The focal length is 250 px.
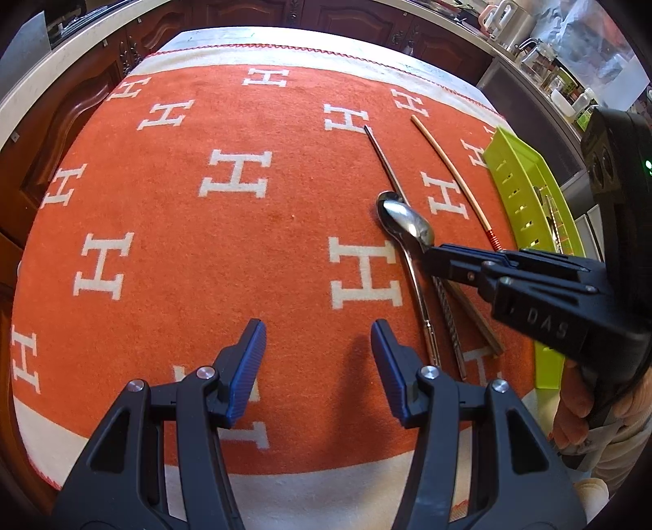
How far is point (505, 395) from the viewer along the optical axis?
0.185 ft

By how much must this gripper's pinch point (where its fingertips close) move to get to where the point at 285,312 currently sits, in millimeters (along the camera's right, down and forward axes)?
(-18, -4, 4)

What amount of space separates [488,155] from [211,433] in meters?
0.351

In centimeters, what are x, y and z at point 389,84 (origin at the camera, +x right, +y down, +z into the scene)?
(9.4, -22.9, 26.7)

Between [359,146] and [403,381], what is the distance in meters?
0.185

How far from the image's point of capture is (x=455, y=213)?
0.193 metres

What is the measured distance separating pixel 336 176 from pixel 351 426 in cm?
16.6

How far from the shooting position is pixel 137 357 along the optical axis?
0.105m

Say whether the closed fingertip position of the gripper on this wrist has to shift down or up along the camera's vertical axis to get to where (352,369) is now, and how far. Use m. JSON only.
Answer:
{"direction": "down", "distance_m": 0.028}

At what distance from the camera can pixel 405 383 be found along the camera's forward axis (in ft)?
0.238

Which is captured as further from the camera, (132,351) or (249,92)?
(249,92)

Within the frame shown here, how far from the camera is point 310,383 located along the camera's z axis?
12.2 centimetres

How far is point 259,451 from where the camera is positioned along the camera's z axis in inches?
3.96

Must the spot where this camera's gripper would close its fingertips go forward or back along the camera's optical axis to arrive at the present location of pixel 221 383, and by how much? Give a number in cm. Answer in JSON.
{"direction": "back", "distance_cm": 5.9}

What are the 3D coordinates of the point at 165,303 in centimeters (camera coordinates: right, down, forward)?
(-8.7, 2.6, 12.1)

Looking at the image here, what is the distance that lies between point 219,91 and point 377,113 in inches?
6.46

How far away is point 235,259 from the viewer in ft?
0.459

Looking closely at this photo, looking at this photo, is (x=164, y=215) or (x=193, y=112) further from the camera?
(x=193, y=112)

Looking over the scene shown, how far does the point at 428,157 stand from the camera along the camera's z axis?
21.5cm

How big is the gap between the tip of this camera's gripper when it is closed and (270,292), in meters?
0.031

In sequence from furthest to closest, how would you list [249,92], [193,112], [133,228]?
[249,92] → [193,112] → [133,228]

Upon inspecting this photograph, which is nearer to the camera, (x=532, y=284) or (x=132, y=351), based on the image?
(x=532, y=284)

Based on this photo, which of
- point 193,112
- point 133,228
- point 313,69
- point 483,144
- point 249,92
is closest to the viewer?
point 133,228

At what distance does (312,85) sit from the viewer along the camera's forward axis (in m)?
0.227

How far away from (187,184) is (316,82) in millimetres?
186

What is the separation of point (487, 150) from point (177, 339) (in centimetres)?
36.0

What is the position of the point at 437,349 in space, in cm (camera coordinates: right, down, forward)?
(7.7, 6.0, 14.2)
